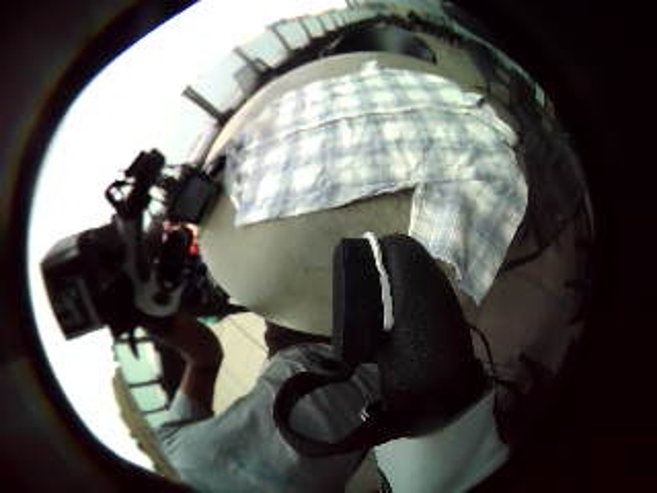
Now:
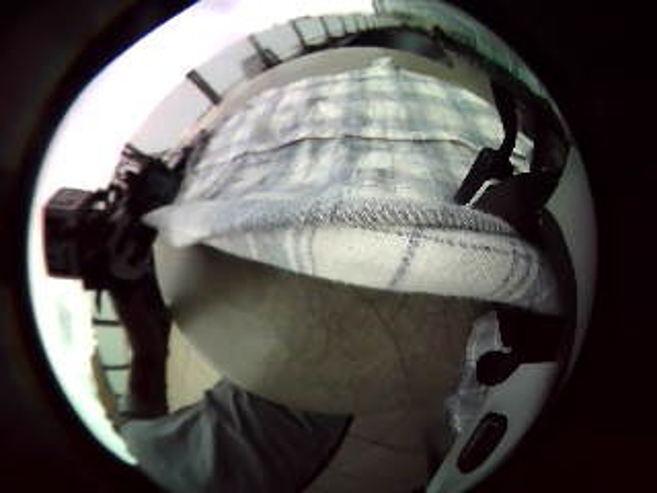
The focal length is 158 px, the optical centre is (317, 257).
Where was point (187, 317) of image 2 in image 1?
[258, 291]
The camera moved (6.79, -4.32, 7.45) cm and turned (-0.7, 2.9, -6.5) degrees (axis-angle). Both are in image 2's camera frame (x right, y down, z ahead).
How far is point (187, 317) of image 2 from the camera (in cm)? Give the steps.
Match in image 1: (258, 291)
Lens distortion: too large to triangulate
Depth ≈ 18.0 cm
